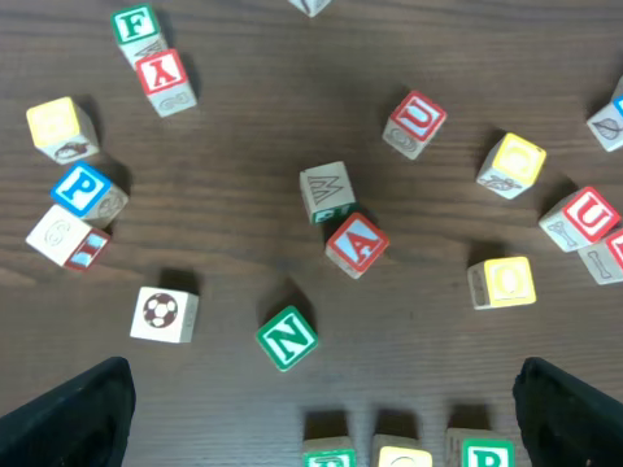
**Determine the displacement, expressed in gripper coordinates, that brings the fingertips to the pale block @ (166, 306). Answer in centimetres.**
left by 9.3; down by 7.9; forward by 13.8

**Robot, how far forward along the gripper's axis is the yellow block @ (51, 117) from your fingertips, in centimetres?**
21.6

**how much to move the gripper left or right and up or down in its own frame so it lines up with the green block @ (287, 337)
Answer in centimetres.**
left by 2.0; down by 9.5

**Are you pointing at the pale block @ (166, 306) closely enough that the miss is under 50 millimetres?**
No.

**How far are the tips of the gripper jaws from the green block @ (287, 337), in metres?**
0.162

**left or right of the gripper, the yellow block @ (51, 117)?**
left

